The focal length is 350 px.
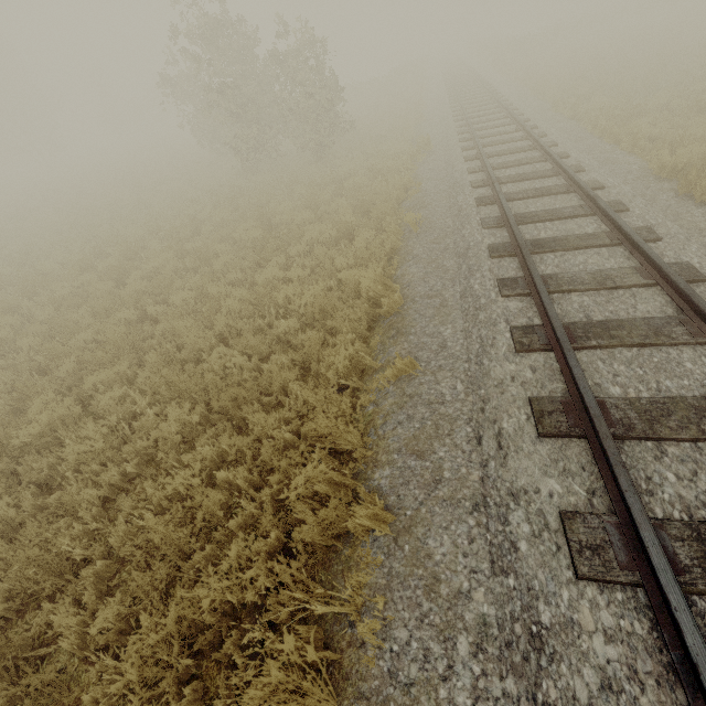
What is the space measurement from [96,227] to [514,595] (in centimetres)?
1784

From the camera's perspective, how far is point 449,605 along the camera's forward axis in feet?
8.93

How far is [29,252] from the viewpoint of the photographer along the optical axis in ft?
47.2

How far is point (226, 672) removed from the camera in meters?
3.01

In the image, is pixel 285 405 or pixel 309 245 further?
pixel 309 245

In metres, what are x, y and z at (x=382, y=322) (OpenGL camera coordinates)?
(0.51, 0.53, -6.11)

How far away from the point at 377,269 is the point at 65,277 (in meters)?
9.79

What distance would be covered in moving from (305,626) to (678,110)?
1686cm

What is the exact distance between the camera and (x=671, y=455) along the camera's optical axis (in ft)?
10.1

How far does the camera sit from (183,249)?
11.2m

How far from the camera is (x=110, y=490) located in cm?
474

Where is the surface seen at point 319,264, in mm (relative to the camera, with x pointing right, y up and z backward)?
(-800, 2113, -8398)

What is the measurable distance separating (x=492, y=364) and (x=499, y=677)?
9.57 feet

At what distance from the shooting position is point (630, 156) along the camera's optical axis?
9086 millimetres

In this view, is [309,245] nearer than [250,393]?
No

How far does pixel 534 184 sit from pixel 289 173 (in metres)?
10.3

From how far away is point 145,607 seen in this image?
11.6ft

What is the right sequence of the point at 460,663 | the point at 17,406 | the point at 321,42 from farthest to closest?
the point at 321,42 > the point at 17,406 > the point at 460,663

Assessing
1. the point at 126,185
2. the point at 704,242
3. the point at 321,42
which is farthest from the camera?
the point at 126,185

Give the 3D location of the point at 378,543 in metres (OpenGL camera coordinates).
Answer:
(0.24, -1.75, -3.24)

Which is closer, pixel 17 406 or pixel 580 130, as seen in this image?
pixel 17 406
